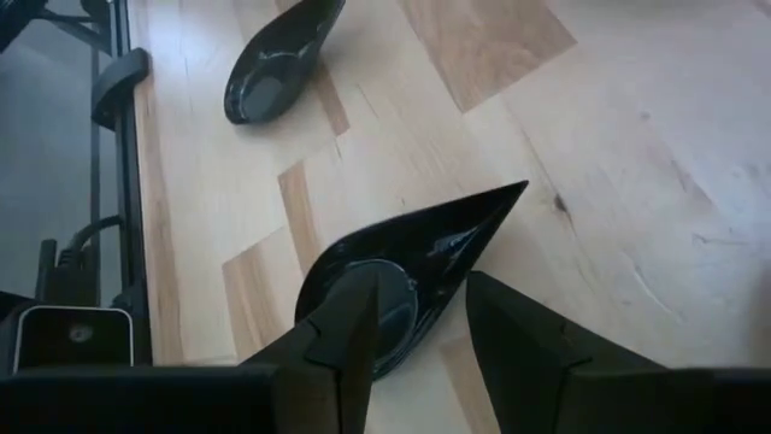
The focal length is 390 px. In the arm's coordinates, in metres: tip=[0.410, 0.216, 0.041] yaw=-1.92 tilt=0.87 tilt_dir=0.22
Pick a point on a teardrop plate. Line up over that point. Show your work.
Teardrop plate: at (410, 271)
Going straight down, the gripper lands at: (445, 292)
Error right in the image ≈ -0.012 m
Error up in the image ≈ 0.007 m
Image right, in the arm's axes = (cos(yaw), sin(yaw)) = (cos(-1.92), sin(-1.92)) = (-0.342, -0.940)
Image up, in the arm's axes = (-sin(yaw), cos(yaw)) = (0.940, -0.342)
Move = error right * image right + error up * image up = -0.012 * (-0.342, -0.940) + 0.007 * (0.940, -0.342) = (0.011, 0.009) m
Goal = tip + move = (0.410, 0.216) + (0.011, 0.009) = (0.421, 0.225) m
Length of the move = sqrt(0.011^2 + 0.009^2) = 0.014 m
Already lined up (within 0.02 m)? 0.014 < 0.02, so yes
